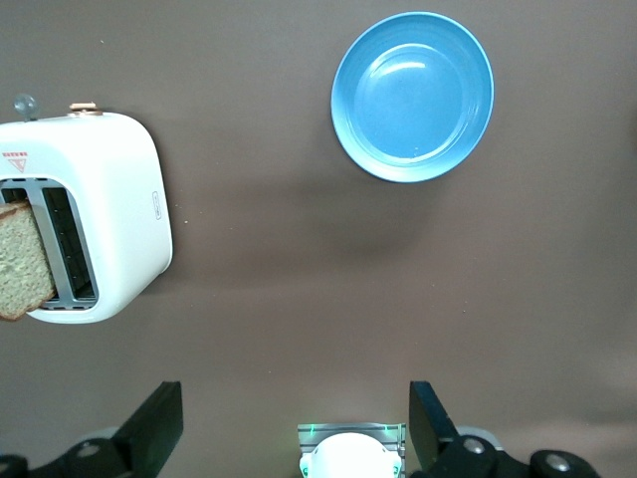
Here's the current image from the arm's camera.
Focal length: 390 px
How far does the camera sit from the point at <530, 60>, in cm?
The depth is 47.3 centimeters.
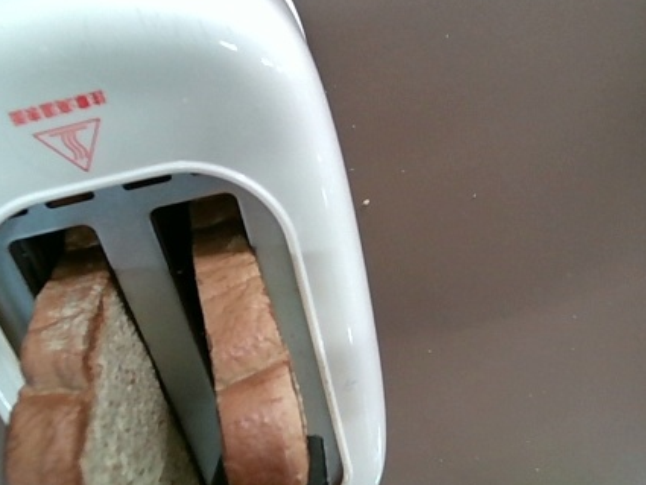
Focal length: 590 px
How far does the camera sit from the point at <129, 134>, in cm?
The depth is 14.8 centimeters.
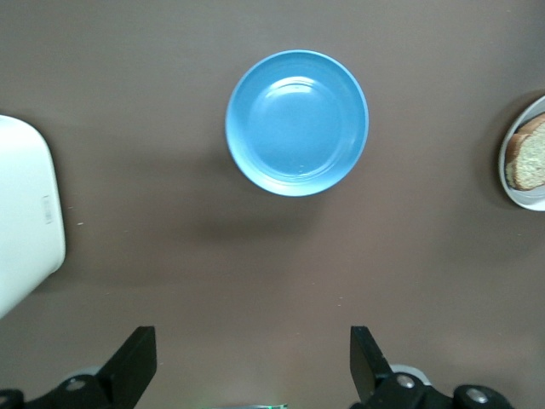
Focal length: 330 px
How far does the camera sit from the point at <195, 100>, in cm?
The depth is 45.2 centimeters.
